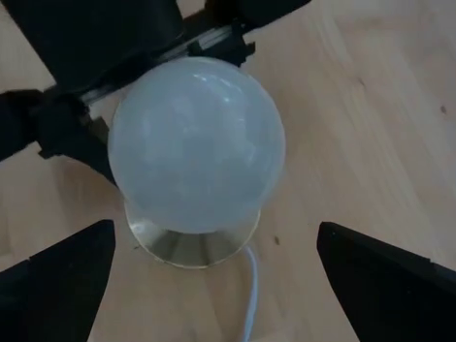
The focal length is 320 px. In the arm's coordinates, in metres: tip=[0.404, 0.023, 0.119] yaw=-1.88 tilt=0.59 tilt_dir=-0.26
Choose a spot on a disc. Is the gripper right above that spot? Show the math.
Disc: at (190, 251)
Spot straight below the gripper: (217, 230)
Gap right in the picture ≈ -0.011 m
Gap up in the picture ≈ -0.008 m
Picture right, in the arm's axes = (cos(yaw), sin(yaw)) = (cos(-1.88), sin(-1.88)) = (-0.304, -0.953)
Picture up, in the arm's axes = (-sin(yaw), cos(yaw)) = (0.953, -0.304)
Move = gap right × picture right + gap up × picture up = -0.011 × (-0.304, -0.953) + (-0.008) × (0.953, -0.304) = (-0.004, 0.013) m
Goal = tip + move = (0.404, 0.023) + (-0.004, 0.013) = (0.400, 0.036) m
Distance to move = √((-0.004)² + 0.013²) = 0.014 m
Lined up (within 0.02 m)? 0.014 < 0.02, so yes
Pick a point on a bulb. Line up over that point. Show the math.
Bulb: at (197, 139)
Spot straight below the gripper: (217, 230)
Gap right in the picture ≈ -0.006 m
Gap up in the picture ≈ 0.026 m
Picture right, in the arm's axes = (cos(yaw), sin(yaw)) = (cos(-1.88), sin(-1.88)) = (-0.304, -0.953)
Picture up, in the arm's axes = (-sin(yaw), cos(yaw)) = (0.953, -0.304)
Move = gap right × picture right + gap up × picture up = -0.006 × (-0.304, -0.953) + 0.026 × (0.953, -0.304) = (0.027, -0.002) m
Goal = tip + move = (0.404, 0.023) + (0.027, -0.002) = (0.431, 0.021) m
Distance to move = √(0.027² + (-0.002)²) = 0.027 m
Lined up before the move (within 0.02 m)? 0.027 ≥ 0.02, so no
